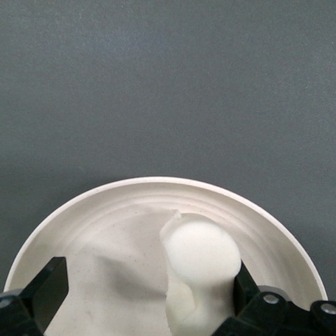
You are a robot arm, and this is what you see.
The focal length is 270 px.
Of the two, the bun located at [199, 261] and the point at [18, 20], the farther is the point at [18, 20].
The distance from the camera to the point at [42, 319] comes out to 0.12 m.
The estimated distance from the bun located at [199, 261] to the point at [235, 49] is 0.12 m.
In this image, the depth of the point at [278, 186] is roughly 0.17 m.
Relative to the camera, the point at [19, 103] sits at a depth of 0.18 m.
Measured in 3D, the distance from the point at [18, 20] to the point at [19, 103] is 0.05 m.
From the viewpoint of this photo, the point at [235, 49] is 0.16 m away.
